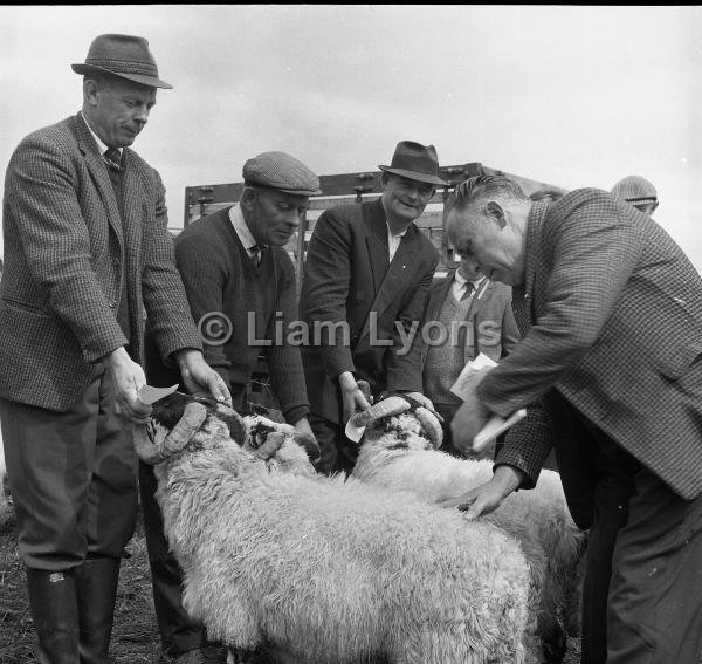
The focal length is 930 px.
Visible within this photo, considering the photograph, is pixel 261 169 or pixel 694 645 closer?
pixel 694 645

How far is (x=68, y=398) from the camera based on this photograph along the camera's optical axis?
334 centimetres

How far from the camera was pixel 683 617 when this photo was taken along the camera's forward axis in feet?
8.93

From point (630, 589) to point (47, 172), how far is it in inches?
93.7

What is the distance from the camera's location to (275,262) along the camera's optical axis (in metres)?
4.48

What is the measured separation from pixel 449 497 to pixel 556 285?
133 centimetres

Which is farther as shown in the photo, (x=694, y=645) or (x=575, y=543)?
(x=575, y=543)

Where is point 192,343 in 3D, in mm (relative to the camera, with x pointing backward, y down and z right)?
(-3811, 48, -648)

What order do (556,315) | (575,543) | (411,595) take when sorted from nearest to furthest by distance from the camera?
(556,315), (411,595), (575,543)

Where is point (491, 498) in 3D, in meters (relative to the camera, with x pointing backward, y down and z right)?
(-3.19, 0.57, 0.48)

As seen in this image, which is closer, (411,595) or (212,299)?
(411,595)

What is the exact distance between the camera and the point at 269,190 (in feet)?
13.9

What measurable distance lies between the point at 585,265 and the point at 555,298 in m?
0.12

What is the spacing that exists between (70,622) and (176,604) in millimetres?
866

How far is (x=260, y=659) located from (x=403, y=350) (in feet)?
6.17

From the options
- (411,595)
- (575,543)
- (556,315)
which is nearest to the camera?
(556,315)

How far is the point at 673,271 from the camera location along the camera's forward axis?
2709 mm

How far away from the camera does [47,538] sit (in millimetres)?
3314

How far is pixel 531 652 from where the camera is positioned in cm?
311

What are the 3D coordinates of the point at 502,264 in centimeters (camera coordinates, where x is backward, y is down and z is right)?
(-288, -21, 47)

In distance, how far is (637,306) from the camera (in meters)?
2.68

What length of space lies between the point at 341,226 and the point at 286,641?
222 centimetres

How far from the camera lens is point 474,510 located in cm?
314
